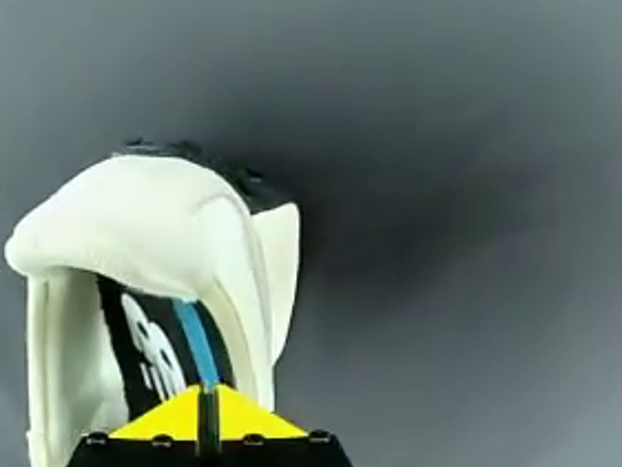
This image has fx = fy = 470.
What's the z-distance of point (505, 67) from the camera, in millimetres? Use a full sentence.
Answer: Point (505, 67) appears at a camera distance of 208 mm.
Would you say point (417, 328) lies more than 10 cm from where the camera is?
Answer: Yes
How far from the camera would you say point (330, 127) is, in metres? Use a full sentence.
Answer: The z-distance from the camera to point (330, 127) is 0.207 m.
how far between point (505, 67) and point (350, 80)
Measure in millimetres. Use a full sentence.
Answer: From point (505, 67) to point (350, 80) it is 81 mm.
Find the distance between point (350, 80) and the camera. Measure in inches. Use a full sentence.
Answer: The z-distance from the camera to point (350, 80) is 8.1 in.
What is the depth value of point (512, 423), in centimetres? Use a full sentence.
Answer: Point (512, 423) sits 21.9 cm from the camera.
